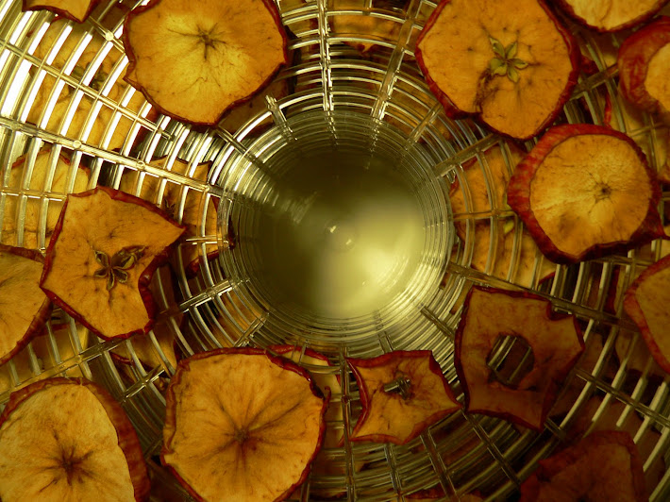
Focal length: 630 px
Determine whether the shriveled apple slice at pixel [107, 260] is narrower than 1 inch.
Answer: no
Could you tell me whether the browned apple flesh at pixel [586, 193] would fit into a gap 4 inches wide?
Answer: yes
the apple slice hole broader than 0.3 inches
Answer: yes
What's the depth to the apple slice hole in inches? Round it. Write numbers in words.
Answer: ten inches
